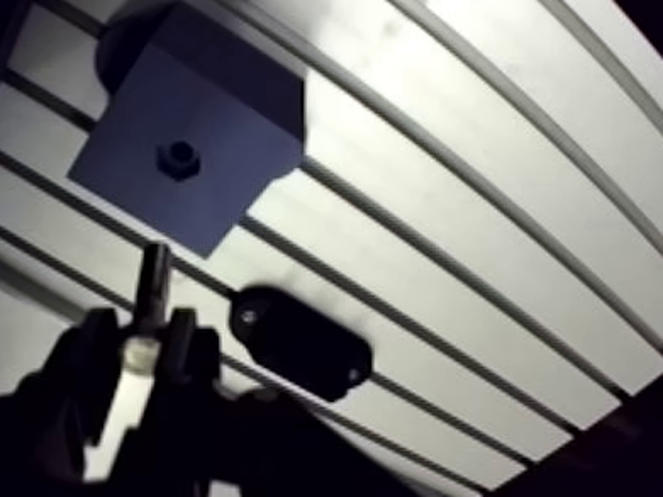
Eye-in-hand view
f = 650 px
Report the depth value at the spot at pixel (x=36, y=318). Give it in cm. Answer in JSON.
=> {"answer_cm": 39.1}
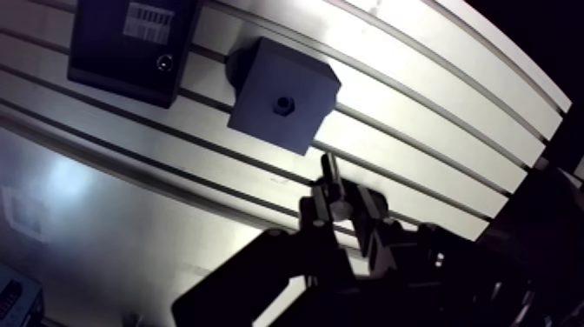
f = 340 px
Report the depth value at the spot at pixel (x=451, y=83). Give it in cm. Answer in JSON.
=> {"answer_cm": 33.2}
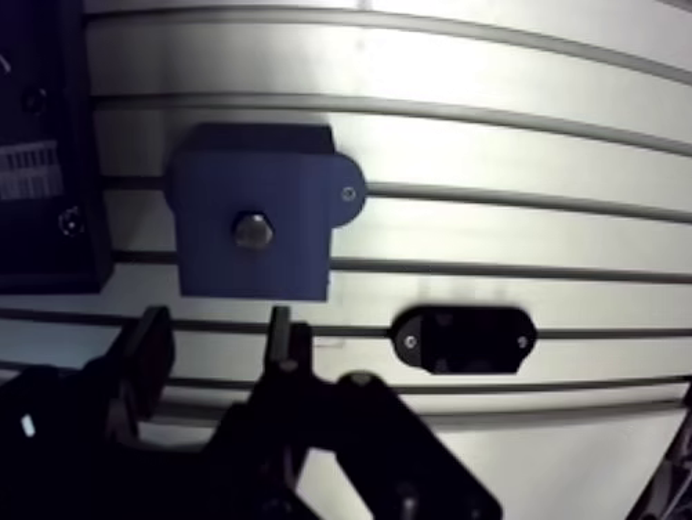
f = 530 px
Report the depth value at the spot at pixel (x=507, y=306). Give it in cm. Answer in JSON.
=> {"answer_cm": 35.3}
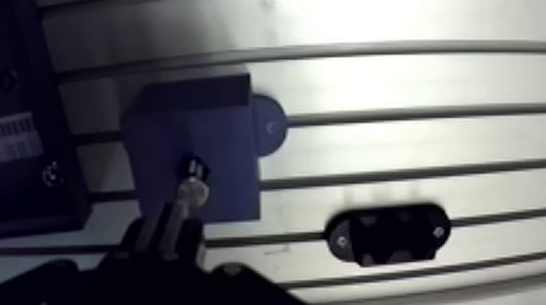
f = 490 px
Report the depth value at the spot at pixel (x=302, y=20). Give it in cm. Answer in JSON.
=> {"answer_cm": 31.6}
